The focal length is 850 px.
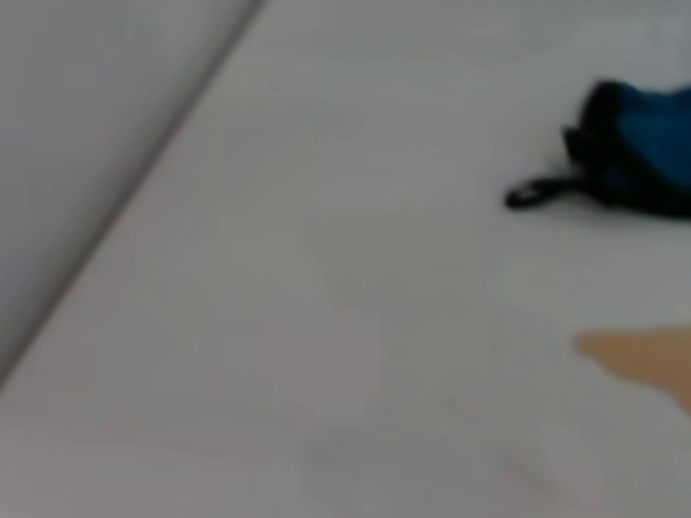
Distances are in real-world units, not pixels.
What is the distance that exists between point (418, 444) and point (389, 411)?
0.076 ft

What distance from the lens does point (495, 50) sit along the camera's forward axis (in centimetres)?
58.9

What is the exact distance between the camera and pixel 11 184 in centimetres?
44.0

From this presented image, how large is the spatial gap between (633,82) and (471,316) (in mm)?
208

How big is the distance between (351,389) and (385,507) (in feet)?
0.216

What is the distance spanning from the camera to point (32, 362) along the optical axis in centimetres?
46.5

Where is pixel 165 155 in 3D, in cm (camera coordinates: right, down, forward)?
(-12.0, -6.9, 56.1)

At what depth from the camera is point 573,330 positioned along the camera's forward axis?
440 mm

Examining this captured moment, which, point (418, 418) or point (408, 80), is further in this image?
point (408, 80)

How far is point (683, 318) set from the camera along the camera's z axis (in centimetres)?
43.7

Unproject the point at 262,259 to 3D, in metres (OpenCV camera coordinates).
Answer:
(-0.049, 0.000, 0.495)

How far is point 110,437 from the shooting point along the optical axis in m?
0.431

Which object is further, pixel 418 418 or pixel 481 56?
pixel 481 56

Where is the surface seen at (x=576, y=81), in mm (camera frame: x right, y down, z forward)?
(147, -114, 560)

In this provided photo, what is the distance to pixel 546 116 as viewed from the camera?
543 millimetres

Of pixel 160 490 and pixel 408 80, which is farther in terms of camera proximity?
pixel 408 80

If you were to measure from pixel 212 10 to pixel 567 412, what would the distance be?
0.381 metres

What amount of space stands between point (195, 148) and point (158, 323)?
14.3cm

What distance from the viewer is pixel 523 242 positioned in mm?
480

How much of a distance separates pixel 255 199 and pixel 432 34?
18.8cm

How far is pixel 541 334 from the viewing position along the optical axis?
0.440m
